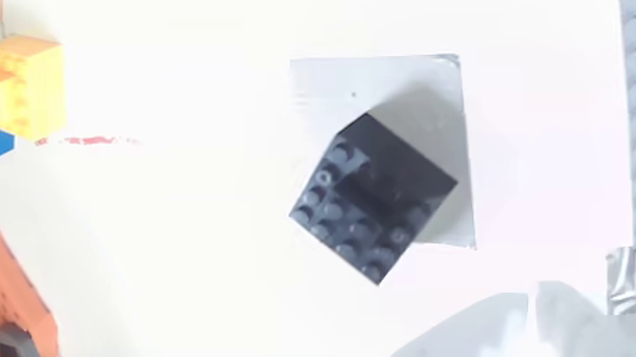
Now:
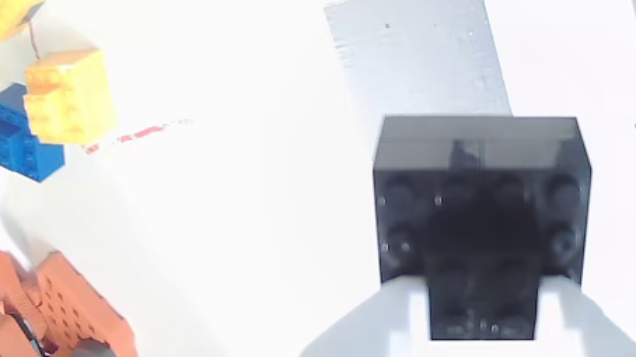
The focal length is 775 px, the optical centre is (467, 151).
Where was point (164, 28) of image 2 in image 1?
[126, 39]
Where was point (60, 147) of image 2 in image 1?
[10, 134]
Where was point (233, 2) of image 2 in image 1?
[198, 29]
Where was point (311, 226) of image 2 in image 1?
[243, 279]
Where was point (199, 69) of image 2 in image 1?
[154, 91]
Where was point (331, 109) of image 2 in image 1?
[280, 168]
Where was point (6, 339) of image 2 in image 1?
out of view
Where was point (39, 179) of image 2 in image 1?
out of view
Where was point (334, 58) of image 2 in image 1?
[292, 115]
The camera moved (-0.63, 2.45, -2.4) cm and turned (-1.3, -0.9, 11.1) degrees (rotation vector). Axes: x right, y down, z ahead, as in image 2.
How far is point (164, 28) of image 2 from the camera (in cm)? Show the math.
Match in image 1: (126, 39)
Lens distortion: too large to triangulate
Depth by eye ~ 25.7 cm
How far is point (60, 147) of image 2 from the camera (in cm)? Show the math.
Match in image 1: (10, 134)
Lens distortion: too large to triangulate
Depth by eye ~ 28.9 cm
